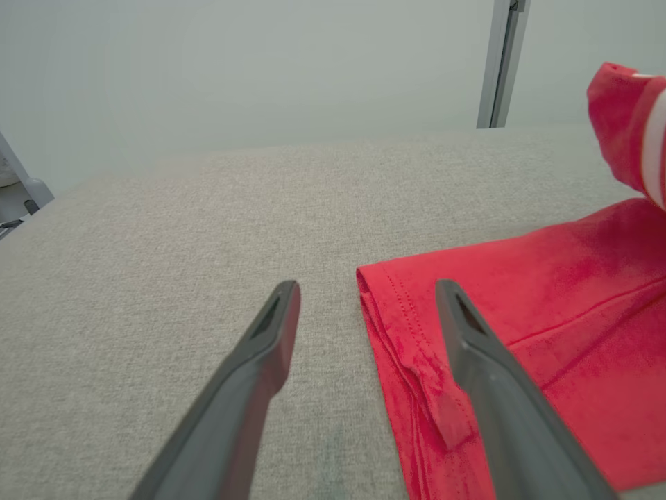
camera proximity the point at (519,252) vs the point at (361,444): the point at (361,444)
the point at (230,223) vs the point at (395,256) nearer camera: the point at (395,256)
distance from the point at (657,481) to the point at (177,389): 8.4 inches
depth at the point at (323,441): 5.7 inches
